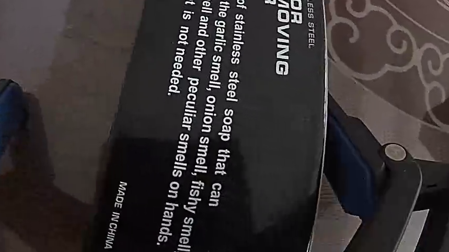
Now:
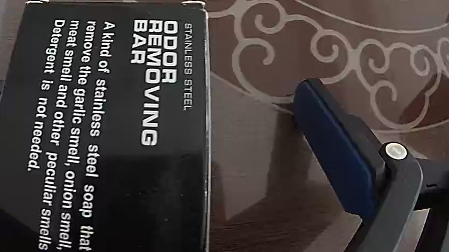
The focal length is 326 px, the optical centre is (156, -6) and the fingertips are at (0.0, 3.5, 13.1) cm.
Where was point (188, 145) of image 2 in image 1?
[317, 79]
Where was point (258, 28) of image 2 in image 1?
[348, 10]
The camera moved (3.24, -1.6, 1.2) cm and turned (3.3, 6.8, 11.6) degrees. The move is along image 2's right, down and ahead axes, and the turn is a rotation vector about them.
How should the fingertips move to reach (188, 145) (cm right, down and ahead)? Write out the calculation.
Same point in image 1: (317, 79)
Lens distortion: too large to triangulate
Depth ≈ 7.7 cm
Right of the camera ≈ 0.8 cm
Down from the camera ≈ 3.9 cm
Offset = (right, down, depth) - fingertips = (0.8, 3.9, 7.7) - (0.0, 3.5, 13.1) = (0.8, 0.4, -5.4) cm
Would closing now pinch that exact spot? no
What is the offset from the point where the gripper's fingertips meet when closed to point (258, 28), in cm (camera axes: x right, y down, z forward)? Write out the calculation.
Same point in image 1: (348, 10)
Lens distortion: too large to triangulate
Depth ≈ 13.7 cm
Right of the camera ≈ 4.5 cm
Down from the camera ≈ 1.5 cm
Offset = (right, down, depth) - fingertips = (4.5, 1.5, 13.7) - (0.0, 3.5, 13.1) = (4.5, -2.0, 0.6) cm
Would closing now pinch that exact spot? maybe
